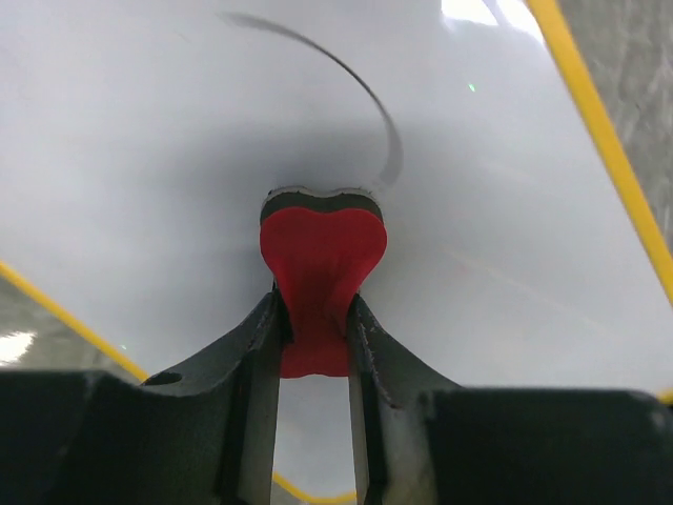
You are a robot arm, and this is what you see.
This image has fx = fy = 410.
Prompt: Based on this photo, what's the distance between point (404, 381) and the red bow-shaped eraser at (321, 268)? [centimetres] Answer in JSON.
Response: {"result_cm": 5.2}

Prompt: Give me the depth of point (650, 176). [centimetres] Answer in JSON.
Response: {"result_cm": 43.0}

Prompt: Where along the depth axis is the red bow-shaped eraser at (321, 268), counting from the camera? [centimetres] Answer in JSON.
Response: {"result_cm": 12.1}

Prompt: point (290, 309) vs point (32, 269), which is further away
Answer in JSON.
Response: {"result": "point (32, 269)"}

